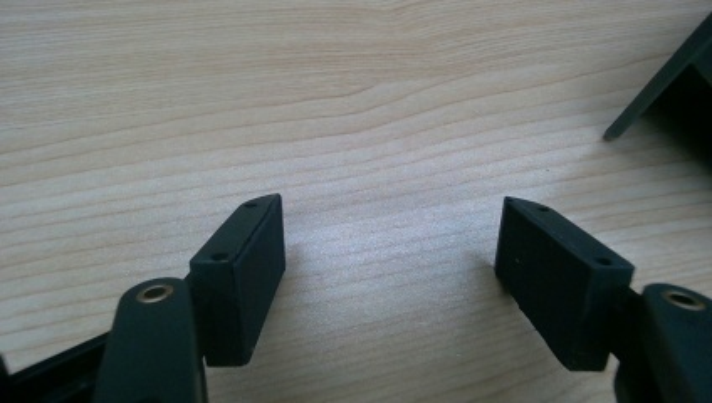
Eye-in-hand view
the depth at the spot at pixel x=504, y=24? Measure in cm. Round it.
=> It's 16 cm away.
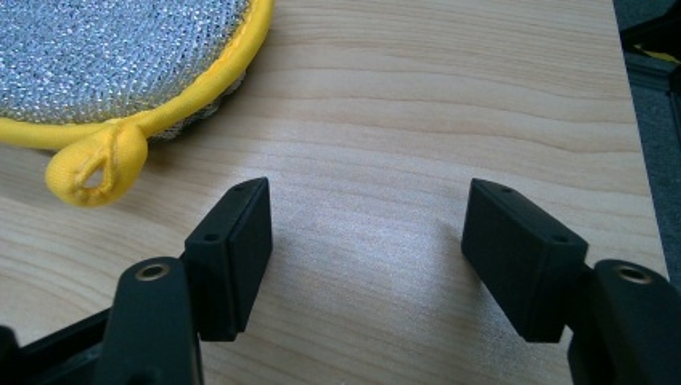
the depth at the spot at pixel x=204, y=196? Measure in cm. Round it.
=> It's 12 cm away.
